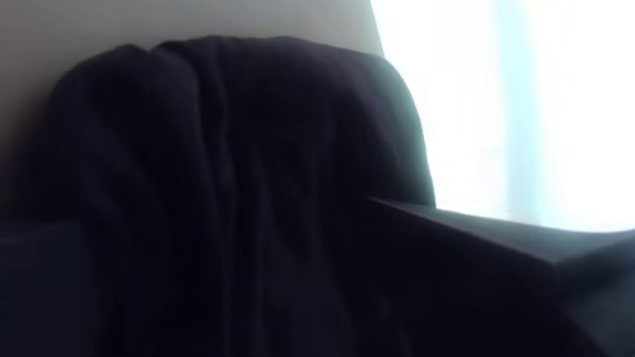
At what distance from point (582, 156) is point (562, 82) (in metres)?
0.113

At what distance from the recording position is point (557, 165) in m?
0.465

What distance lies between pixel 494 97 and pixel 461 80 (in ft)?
0.169

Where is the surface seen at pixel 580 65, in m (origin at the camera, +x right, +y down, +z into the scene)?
(0.340, -0.121, 0.385)

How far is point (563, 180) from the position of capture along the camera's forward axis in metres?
0.471

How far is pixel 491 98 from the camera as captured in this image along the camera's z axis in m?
0.464

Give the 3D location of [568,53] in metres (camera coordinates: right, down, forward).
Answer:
(0.324, -0.136, 0.385)

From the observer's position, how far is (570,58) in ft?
1.272

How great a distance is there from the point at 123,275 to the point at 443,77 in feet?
1.557

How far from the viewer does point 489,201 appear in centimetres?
54.5

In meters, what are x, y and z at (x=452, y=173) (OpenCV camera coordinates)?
(0.201, -0.002, 0.546)

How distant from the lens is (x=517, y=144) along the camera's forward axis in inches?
18.91

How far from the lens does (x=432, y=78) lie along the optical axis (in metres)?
0.484

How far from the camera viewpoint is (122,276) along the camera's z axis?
0.084 metres

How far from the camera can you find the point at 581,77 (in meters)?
0.392
